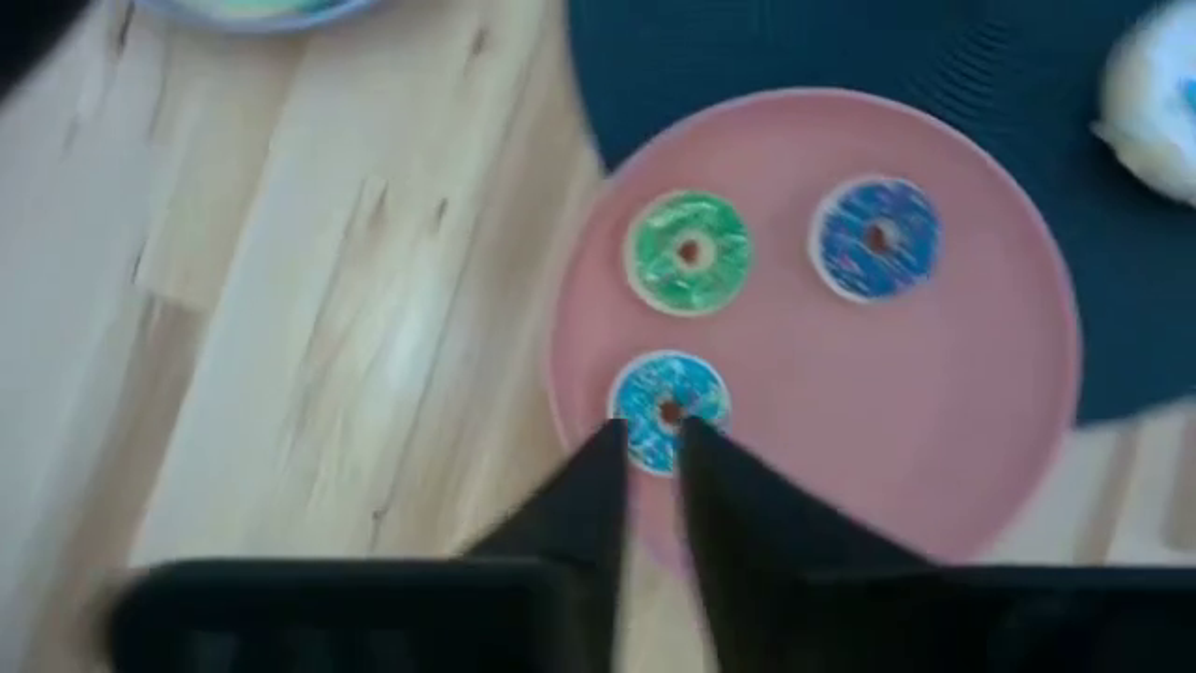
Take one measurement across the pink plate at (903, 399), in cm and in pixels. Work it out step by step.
True size: about 19.2 cm
Edge pixels: (586, 230), (1077, 380)
Size in the image = sqrt((1077 - 586)^2 + (380 - 230)^2) = 513 px
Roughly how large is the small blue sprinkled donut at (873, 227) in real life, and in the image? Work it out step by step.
True size: about 4.9 cm
Edge pixels: (815, 267), (933, 207)
Size in the image = sqrt((933 - 815)^2 + (267 - 207)^2) = 132 px
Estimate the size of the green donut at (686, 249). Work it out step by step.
True size: about 4.9 cm
Edge pixels: (625, 253), (752, 253)
Size in the image = 752 - 625 = 127 px
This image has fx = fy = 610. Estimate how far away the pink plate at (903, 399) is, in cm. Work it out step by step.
Depth = focal length * true size / size in the image = 610 * 19.2 / 513 = 22.8 cm
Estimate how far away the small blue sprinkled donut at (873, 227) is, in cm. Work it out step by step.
Depth = focal length * true size / size in the image = 610 * 4.9 / 132 = 22.6 cm
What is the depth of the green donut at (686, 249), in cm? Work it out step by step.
Depth = focal length * true size / size in the image = 610 * 4.9 / 127 = 23.5 cm
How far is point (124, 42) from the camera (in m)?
0.263
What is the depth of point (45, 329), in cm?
26.0
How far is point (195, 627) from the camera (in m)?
0.036
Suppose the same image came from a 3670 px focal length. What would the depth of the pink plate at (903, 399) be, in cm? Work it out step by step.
Depth = focal length * true size / size in the image = 3670 * 19.2 / 513 = 137.4 cm
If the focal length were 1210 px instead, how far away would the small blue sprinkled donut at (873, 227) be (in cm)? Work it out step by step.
Depth = focal length * true size / size in the image = 1210 * 4.9 / 132 = 44.9 cm
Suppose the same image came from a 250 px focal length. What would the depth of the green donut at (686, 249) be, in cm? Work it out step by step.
Depth = focal length * true size / size in the image = 250 * 4.9 / 127 = 9.6 cm
